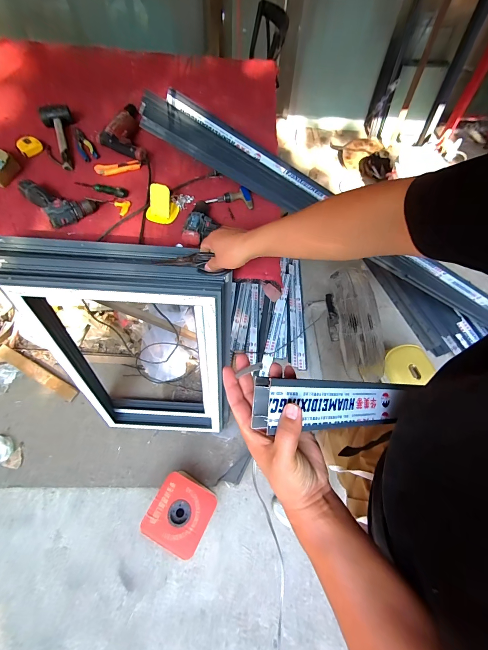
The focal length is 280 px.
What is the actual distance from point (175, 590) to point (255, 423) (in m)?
1.20

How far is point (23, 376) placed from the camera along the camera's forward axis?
4.664 feet

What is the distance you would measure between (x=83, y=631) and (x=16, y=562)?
36.5cm

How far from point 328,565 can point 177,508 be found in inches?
37.74

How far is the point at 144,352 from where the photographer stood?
4.749 feet

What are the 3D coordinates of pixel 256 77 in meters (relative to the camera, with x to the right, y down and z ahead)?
(0.056, -1.088, 1.230)

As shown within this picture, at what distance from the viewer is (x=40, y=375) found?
1.41 meters

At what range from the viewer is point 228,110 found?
3.977 feet

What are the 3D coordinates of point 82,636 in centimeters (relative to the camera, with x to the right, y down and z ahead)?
(-58.4, 112.4, 101.1)

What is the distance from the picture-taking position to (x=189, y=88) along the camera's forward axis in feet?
3.90

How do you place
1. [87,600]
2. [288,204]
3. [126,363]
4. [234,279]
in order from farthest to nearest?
[126,363]
[87,600]
[288,204]
[234,279]

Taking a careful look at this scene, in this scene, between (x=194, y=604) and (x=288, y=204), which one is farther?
(x=194, y=604)

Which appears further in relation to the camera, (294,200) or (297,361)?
(297,361)

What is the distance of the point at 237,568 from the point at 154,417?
0.69 metres

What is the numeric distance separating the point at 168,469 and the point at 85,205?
1.10 meters

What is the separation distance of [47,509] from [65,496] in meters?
0.08

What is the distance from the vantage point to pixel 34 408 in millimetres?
1354

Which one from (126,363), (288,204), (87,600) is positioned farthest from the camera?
(126,363)

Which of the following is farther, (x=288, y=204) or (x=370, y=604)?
(x=288, y=204)

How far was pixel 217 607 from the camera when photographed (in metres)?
1.07

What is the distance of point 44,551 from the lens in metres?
1.12

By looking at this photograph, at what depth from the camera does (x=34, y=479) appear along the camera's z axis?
121.9 centimetres

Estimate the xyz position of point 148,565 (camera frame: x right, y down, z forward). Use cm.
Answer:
(-37.6, 94.7, 110.2)
